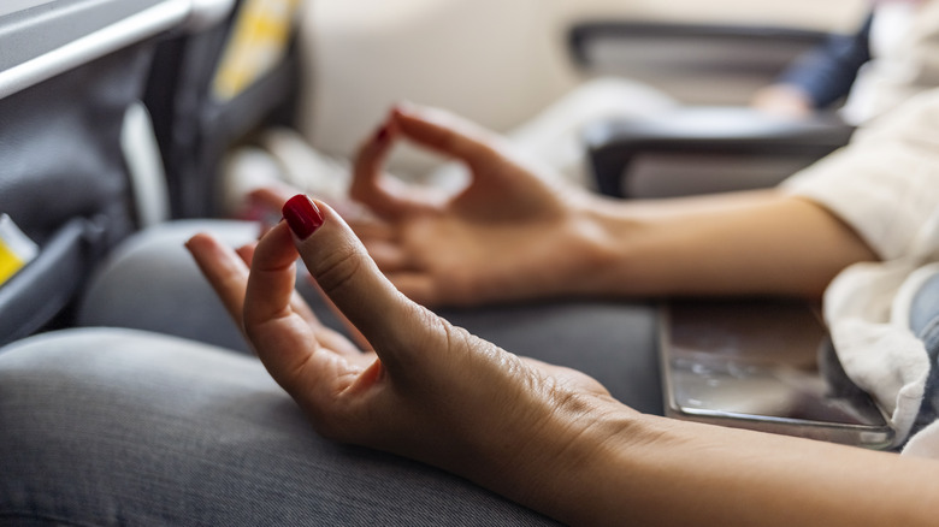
**depth from camera for the black armrest near x=704, y=138
1. 0.461 metres 2. 1.066 metres 3. 0.303 metres 4. 0.701 metres**
4

**To pick up the smartphone near x=763, y=371, how wide is it across?
1. 0.104 metres 2. 0.062 metres**
2

**Could you tell me the width of the black armrest near x=704, y=138?
1. 0.041 metres 2. 0.026 metres**
1

